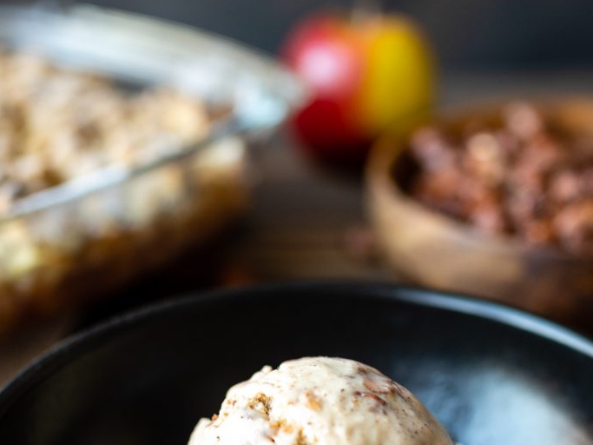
the red and yellow apple at (x=358, y=78) to pixel (x=266, y=207) dist (inches) ... 2.7
distance from camera to the red and yellow apple (inches) ... 22.9
camera proximity pixel (x=266, y=207) vs pixel (x=102, y=262) ... pixel (x=102, y=262)
